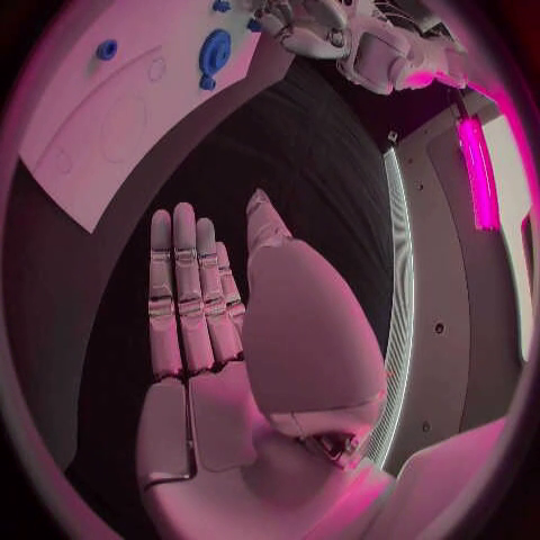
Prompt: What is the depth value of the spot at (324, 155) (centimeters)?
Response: Approximately 104.6 cm.

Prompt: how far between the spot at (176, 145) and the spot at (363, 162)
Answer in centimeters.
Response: The distance is about 196.1 cm.

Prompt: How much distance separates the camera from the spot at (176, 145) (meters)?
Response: Maybe 0.209 m.

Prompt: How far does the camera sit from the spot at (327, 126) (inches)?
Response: Maybe 47.7 in.

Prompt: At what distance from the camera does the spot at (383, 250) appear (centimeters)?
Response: Looks like 116.8 cm.

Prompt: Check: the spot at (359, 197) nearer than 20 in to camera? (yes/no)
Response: no

